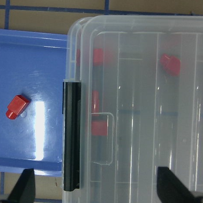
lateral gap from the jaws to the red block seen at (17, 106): left by 15.4 centimetres
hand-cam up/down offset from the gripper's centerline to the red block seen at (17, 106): up by 0.9 centimetres
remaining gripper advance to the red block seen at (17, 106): 30.0 centimetres
